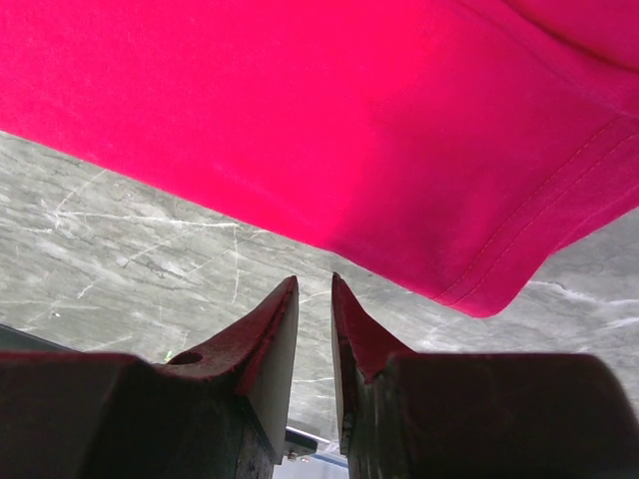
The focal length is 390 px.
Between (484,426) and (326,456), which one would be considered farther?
(326,456)

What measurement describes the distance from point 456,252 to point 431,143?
0.047 meters

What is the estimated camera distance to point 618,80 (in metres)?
0.093

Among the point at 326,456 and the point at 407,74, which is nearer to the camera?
the point at 407,74

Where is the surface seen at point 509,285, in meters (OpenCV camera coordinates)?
(0.068, 0.018, 0.145)

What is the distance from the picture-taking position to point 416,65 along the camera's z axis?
10.0 centimetres

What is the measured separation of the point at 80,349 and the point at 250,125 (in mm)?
315

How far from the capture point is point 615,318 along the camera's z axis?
16.6cm

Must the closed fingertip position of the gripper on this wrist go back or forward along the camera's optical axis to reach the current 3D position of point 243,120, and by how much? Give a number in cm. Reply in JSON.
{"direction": "back", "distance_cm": 2.7}

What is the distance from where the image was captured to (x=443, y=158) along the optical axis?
11.8 centimetres

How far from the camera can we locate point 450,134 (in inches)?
4.40

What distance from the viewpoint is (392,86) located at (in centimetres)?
10.5

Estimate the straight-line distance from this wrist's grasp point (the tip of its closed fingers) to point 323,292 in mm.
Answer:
45

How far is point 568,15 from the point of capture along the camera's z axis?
0.086 metres

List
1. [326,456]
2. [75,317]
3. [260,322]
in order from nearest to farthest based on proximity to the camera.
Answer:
[260,322] < [75,317] < [326,456]

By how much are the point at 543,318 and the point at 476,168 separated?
0.097 metres

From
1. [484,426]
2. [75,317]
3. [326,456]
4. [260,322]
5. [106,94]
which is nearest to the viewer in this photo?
[484,426]

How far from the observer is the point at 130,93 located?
0.399 feet

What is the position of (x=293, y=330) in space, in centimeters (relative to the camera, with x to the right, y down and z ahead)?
(-1.1, 3.0, 12.8)

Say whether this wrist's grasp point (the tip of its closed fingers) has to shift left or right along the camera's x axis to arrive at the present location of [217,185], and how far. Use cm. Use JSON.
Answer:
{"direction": "left", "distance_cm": 3.5}

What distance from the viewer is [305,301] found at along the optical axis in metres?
0.204

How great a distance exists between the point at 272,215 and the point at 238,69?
5.6 centimetres

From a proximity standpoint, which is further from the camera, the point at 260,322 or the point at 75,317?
the point at 75,317

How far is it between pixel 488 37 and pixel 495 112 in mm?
20

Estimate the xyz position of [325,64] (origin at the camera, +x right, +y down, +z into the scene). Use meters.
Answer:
(0.000, -0.046, 0.104)

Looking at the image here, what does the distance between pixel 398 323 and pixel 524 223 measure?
9.4 centimetres

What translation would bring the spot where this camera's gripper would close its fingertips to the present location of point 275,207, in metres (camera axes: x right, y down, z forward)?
(-0.014, -0.030, -0.001)
